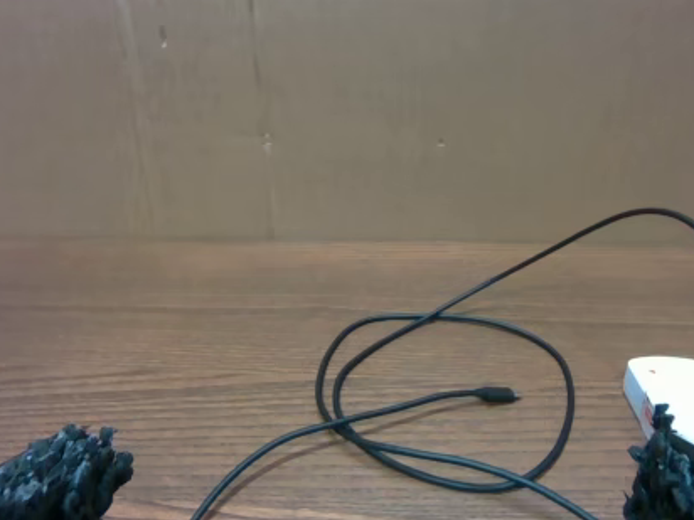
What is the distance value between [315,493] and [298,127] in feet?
1.315

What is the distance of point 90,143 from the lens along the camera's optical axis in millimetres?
641

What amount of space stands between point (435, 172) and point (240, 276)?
239 mm

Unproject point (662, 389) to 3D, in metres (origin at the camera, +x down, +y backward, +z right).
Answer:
(0.084, -0.340, 0.204)

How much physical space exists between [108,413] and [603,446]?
33.3cm

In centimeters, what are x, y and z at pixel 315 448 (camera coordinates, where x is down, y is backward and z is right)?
(12.0, -34.9, -1.9)

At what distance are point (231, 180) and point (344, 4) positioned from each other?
22.9cm

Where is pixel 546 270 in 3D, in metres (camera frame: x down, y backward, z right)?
(0.010, -0.557, 0.208)

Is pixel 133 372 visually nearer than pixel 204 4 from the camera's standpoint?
Yes

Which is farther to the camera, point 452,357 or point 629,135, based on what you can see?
point 629,135

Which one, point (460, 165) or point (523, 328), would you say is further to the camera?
point (460, 165)

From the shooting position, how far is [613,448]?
13.17 inches

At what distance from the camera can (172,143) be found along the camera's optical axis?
0.628 meters

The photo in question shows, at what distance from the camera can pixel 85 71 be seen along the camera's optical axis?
0.607 meters

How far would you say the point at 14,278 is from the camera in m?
0.595

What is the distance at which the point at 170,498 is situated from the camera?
0.319m

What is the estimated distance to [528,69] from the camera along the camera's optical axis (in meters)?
0.546

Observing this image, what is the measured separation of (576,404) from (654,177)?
1.076 feet

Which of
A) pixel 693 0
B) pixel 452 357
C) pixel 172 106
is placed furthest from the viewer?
pixel 172 106

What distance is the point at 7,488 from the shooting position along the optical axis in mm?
72

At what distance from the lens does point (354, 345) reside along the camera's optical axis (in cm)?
44.9

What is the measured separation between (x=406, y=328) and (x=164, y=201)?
354 mm

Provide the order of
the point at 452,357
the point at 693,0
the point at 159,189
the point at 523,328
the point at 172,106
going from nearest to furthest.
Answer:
the point at 452,357 → the point at 523,328 → the point at 693,0 → the point at 172,106 → the point at 159,189
